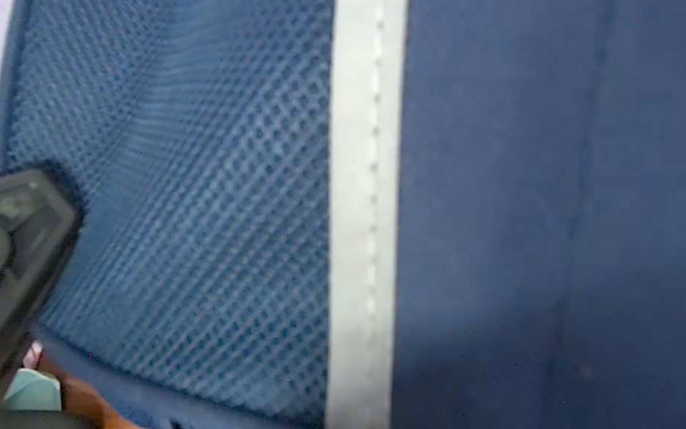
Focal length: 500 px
Input: i need the depth for pixel (268, 11)
(Unit: inches)
Output: 2.6
Input: Depth of pixel (14, 162) from the viewer in inches?
Output: 4.3
Input: From the viewpoint of this shot, is pixel (76, 112) under 5.9 in away? (Y/N)
Output: Y
Input: Depth estimate for pixel (87, 18), please. (Unit: inches)
Output: 3.8
Input: Measured from the camera, is pixel (580, 82) farther than pixel (154, 85)? (Y/N)
Output: N
Input: From pixel (76, 112), how far is pixel (154, 85) in inches?
Output: 1.0
Input: How far is pixel (550, 69) from where the picture was taken in inches?
Output: 2.2
